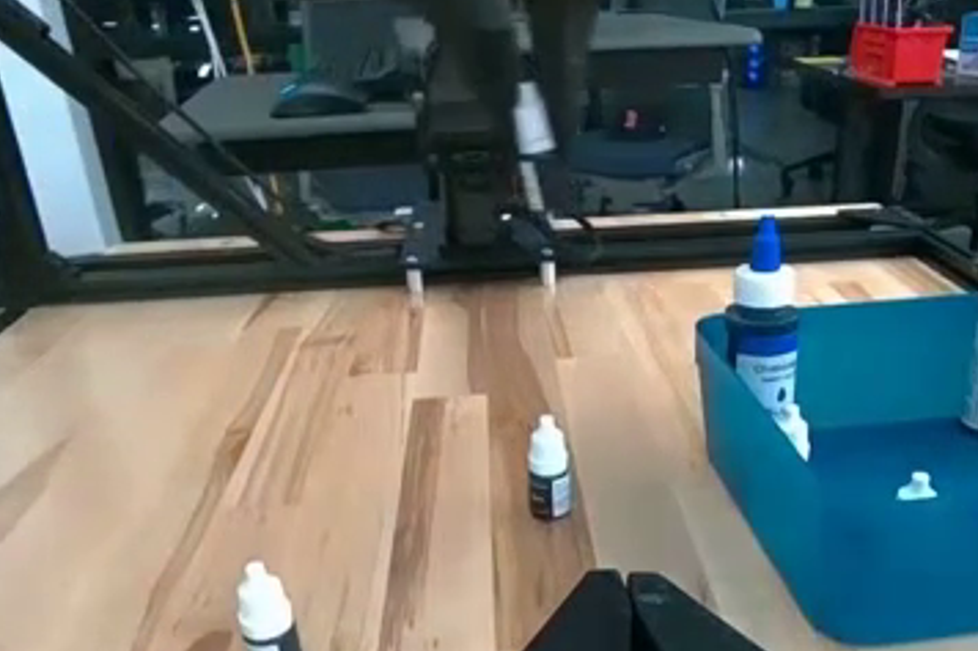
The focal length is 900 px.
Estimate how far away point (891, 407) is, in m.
0.477
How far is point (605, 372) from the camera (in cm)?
56.0
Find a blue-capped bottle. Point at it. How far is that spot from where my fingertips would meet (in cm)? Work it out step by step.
Where the fingertips would meet: pixel (622, 608), depth ≈ 10.9 cm
Blue-capped bottle: pixel (762, 311), depth ≈ 40.9 cm
Forward = object depth - fingertip depth = 40.9 - 10.9 = 30.0 cm
Right of the fingertips ≈ 9.3 cm
Down from the fingertips ≈ -8.4 cm
Straight-line distance = sqrt(forward^2 + right^2 + down^2) = sqrt(30.0^2 + 9.3^2 + (-8.4)^2) = 32.5 cm
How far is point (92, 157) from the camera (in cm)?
296.0
